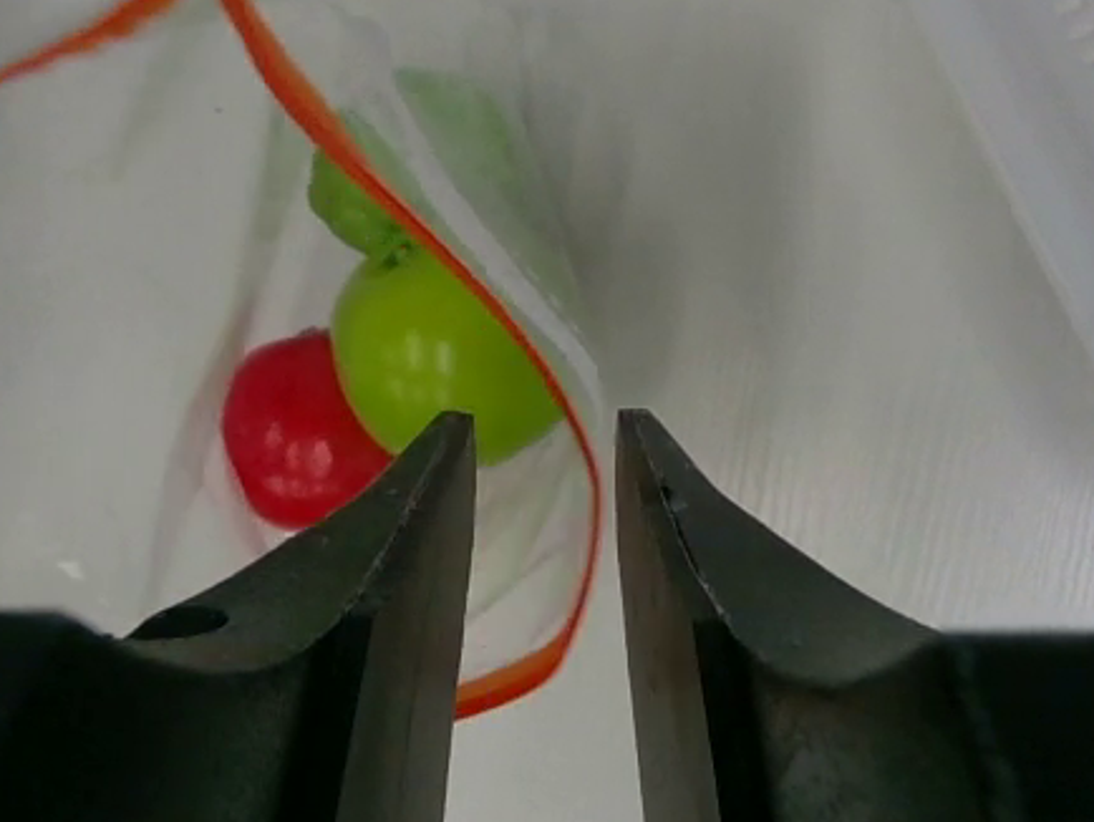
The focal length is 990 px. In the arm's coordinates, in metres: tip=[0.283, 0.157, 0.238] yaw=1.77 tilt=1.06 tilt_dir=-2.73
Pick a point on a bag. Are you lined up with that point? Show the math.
Bag: at (132, 202)
Going straight down, the gripper lands at: (768, 433)
Offset right in the picture ≈ -0.295 m
Offset up in the picture ≈ 0.107 m
Picture right, in the arm's axes = (cos(yaw), sin(yaw)) = (cos(1.77), sin(1.77)) = (-0.198, 0.980)
Picture up, in the arm's axes = (-sin(yaw), cos(yaw)) = (-0.980, -0.198)
Move = offset right * picture right + offset up * picture up = -0.295 * (-0.198, 0.980) + 0.107 * (-0.980, -0.198) = (-0.046, -0.310) m
New position = tip + move = (0.283, 0.157) + (-0.046, -0.310) = (0.237, -0.153) m
Distance to move = sqrt((-0.046)^2 + (-0.310)^2) = 0.313 m
Lined up (within 0.02 m)? 0.313 >= 0.02, so no
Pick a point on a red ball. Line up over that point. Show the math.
Red ball: at (301, 450)
Going straight down, the gripper lands at: (768, 433)
Offset right in the picture ≈ -0.147 m
Offset up in the picture ≈ -0.006 m
Picture right, in the arm's axes = (cos(yaw), sin(yaw)) = (cos(1.77), sin(1.77)) = (-0.198, 0.980)
Picture up, in the arm's axes = (-sin(yaw), cos(yaw)) = (-0.980, -0.198)
Move = offset right * picture right + offset up * picture up = -0.147 * (-0.198, 0.980) + (-0.006) * (-0.980, -0.198) = (0.035, -0.143) m
New position = tip + move = (0.283, 0.157) + (0.035, -0.143) = (0.318, 0.014) m
Distance to move = sqrt(0.035^2 + (-0.143)^2) = 0.147 m
Lined up before the move (within 0.02 m)? 0.147 >= 0.02, so no
